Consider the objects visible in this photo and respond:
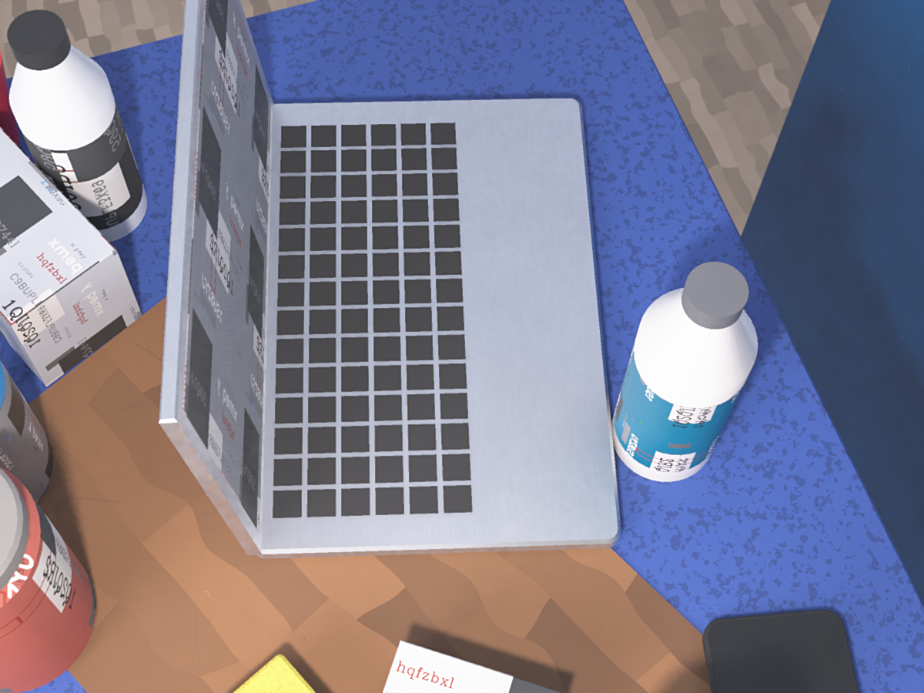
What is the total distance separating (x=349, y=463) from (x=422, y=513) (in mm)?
51

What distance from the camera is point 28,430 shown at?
75.4 cm

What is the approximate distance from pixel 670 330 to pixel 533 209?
0.207m

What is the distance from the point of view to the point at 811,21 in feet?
6.596

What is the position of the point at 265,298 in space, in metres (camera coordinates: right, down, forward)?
(-0.116, -0.028, 0.836)

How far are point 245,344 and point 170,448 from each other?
92 millimetres

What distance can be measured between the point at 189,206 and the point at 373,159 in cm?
24.7

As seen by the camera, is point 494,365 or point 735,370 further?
point 494,365

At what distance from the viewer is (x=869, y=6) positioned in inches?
44.86

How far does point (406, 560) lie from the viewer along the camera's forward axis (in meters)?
0.788

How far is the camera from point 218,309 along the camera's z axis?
0.706 m

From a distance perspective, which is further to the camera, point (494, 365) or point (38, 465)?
point (494, 365)

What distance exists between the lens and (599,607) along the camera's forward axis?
77.9 centimetres

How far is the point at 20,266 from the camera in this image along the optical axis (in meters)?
0.776

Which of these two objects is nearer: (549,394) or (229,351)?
(229,351)

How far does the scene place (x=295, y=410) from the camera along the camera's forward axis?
0.814 m

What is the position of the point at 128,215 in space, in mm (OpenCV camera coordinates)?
(-204, -80, 867)
